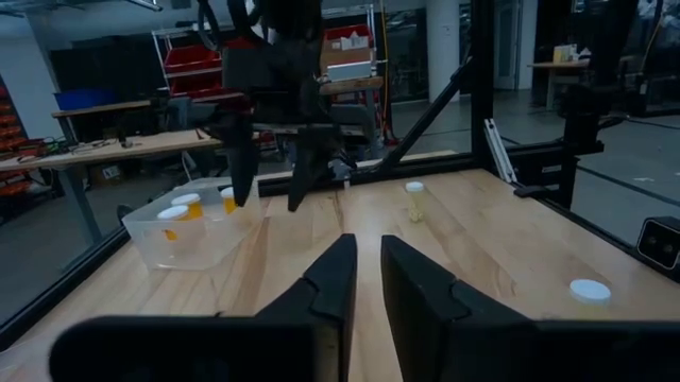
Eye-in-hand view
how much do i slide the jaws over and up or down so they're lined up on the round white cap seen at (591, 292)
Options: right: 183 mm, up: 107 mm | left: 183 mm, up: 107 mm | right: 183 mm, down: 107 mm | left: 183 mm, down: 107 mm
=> right: 183 mm, down: 107 mm
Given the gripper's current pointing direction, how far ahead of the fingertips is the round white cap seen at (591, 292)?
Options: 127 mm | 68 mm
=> 127 mm
